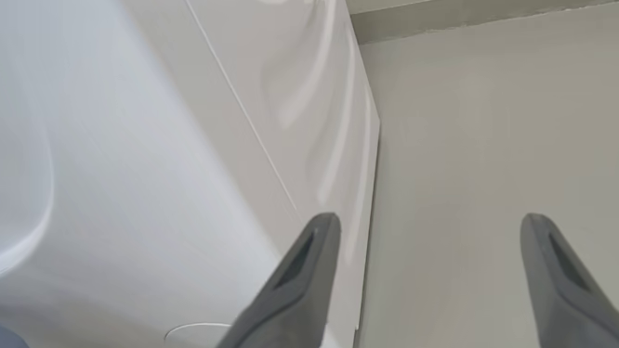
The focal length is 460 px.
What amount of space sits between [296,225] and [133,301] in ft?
0.49

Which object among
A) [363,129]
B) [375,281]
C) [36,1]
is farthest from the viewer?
[363,129]

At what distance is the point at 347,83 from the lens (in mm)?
560

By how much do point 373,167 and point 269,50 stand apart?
1.031 ft

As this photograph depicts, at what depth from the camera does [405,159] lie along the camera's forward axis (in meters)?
0.67

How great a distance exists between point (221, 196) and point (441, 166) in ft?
1.36

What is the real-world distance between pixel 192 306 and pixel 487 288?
0.963ft

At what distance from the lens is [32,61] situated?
9.92 inches

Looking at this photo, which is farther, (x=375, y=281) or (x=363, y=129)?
(x=363, y=129)

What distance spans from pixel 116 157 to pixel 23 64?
65 mm

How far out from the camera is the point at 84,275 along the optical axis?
39.3cm

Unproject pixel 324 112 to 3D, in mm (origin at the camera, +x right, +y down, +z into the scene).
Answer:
(16, -61, 467)

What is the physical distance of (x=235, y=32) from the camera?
309mm

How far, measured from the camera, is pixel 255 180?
317 millimetres

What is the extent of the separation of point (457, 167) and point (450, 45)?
1.133 ft

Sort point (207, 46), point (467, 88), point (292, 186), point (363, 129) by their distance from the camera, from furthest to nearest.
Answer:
point (467, 88) → point (363, 129) → point (292, 186) → point (207, 46)

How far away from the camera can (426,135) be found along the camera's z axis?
2.270 ft

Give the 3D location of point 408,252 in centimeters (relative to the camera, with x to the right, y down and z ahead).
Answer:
(11.9, 9.6, 55.1)

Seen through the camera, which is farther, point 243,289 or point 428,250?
point 428,250

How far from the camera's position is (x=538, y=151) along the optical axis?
1.938 ft

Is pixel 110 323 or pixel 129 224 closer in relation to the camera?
pixel 129 224

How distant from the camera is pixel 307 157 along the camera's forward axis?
0.41 m

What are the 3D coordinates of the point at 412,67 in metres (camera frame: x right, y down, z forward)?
(0.192, -0.203, 0.846)
